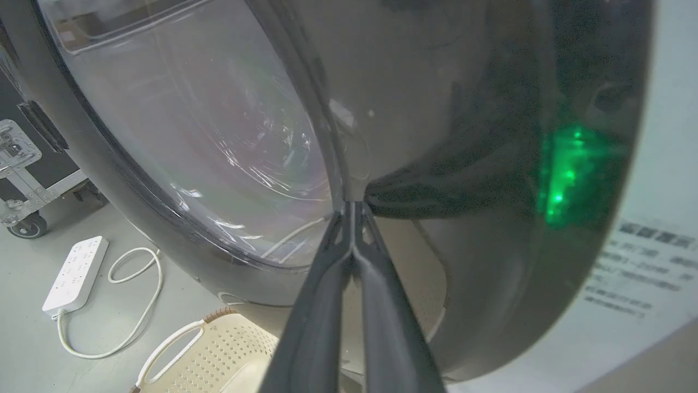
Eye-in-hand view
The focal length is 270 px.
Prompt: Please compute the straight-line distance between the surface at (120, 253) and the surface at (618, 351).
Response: About 1050 mm

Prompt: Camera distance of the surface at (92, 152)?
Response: About 291 mm

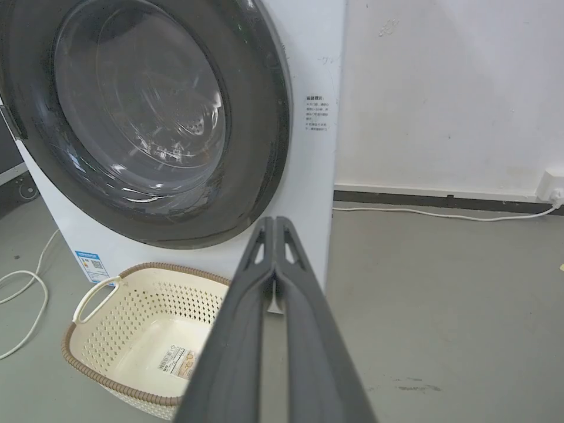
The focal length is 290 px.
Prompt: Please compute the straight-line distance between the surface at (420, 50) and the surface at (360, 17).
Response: About 184 mm

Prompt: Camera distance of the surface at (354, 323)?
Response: About 662 mm

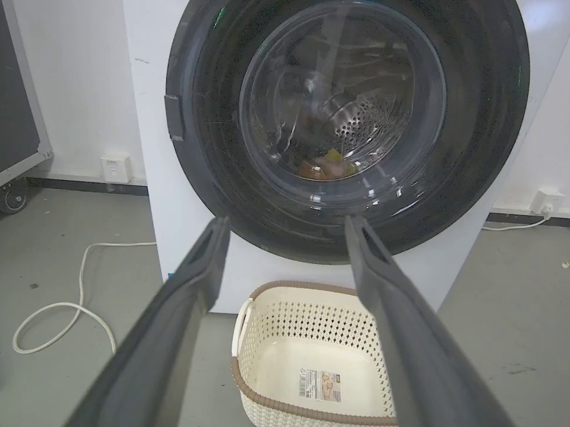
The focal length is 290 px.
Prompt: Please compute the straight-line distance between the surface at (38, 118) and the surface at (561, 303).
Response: About 1767 mm

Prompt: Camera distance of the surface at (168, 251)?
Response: About 570 mm

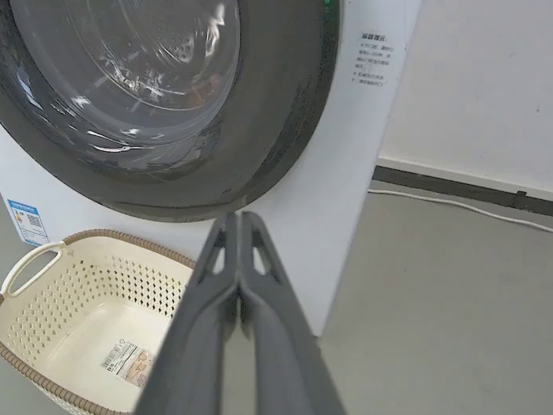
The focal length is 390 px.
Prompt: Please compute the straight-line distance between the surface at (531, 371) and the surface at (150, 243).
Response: About 654 mm

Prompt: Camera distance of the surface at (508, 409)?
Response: About 622 mm

